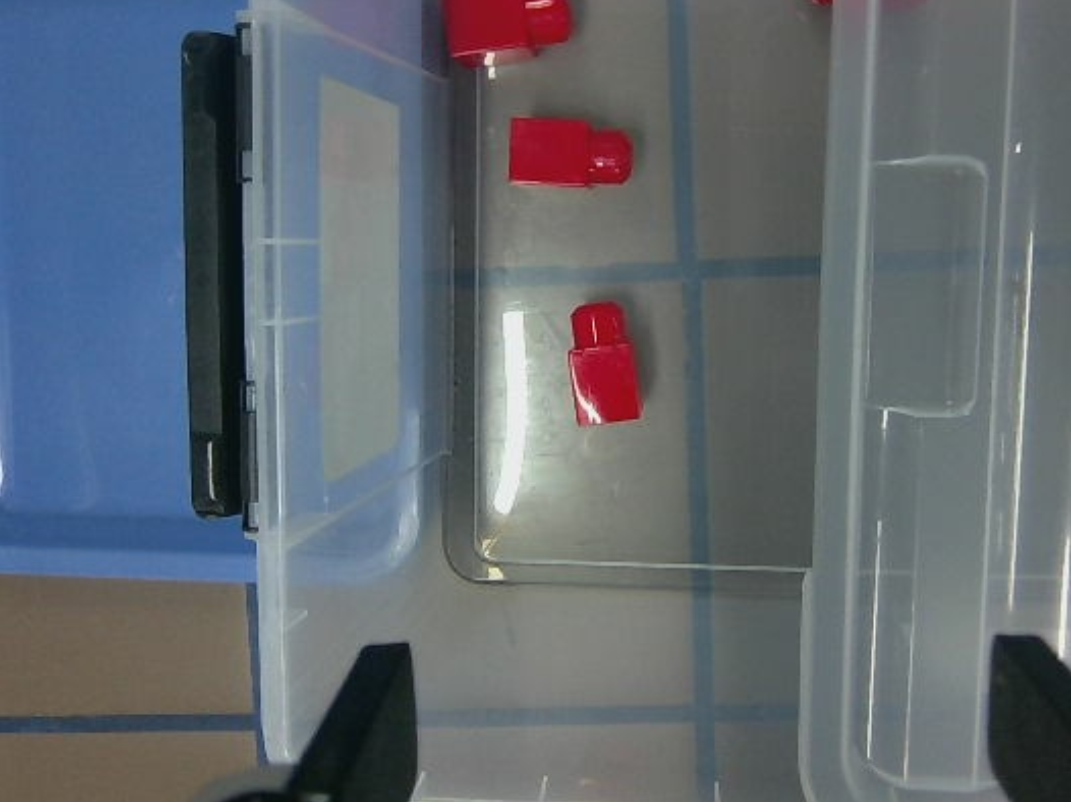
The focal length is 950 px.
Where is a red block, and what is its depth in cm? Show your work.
Pixel: (571, 151)
Edge pixels: (510, 152), (634, 152)
Span in pixels = 634 − 510 = 124 px
True span ≈ 5.8 cm
Distance from the camera = focal length × true span ÷ span in pixels = 950 × 5.8 ÷ 124 = 44.4 cm
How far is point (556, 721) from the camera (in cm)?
51.2
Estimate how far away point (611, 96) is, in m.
0.459
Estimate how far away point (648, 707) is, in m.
0.508
